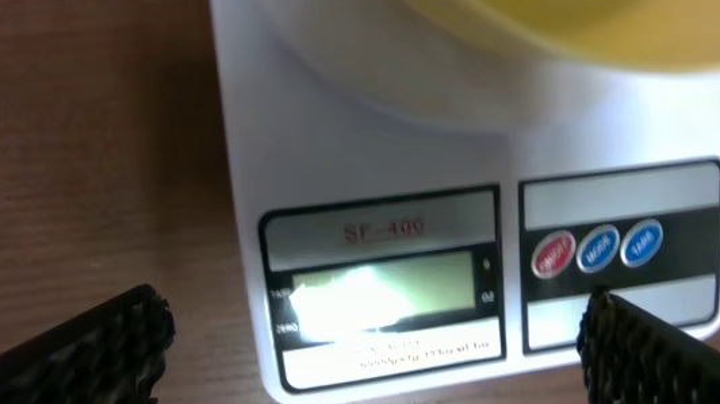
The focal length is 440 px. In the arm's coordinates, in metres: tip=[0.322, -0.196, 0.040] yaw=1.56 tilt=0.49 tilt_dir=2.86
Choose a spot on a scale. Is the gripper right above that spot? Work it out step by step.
Scale: at (439, 218)
Where the gripper would land: (363, 284)
Gap right in the image ≈ 0.021 m
Gap up in the image ≈ 0.019 m
Image right, in the arm's axes = (cos(yaw), sin(yaw)) = (cos(1.56), sin(1.56)) = (0.011, 1.000)
Image up, in the arm's axes = (-sin(yaw), cos(yaw)) = (-1.000, 0.011)
Move = gap right × image right + gap up × image up = 0.021 × (0.011, 1.000) + 0.019 × (-1.000, 0.011) = (-0.019, 0.021) m
Target = tip + move = (0.322, -0.196) + (-0.019, 0.021) = (0.303, -0.175) m
Length of the move = √((-0.019)² + 0.021²) = 0.028 m
Lined up (within 0.02 m)? 0.028 ≥ 0.02, so no
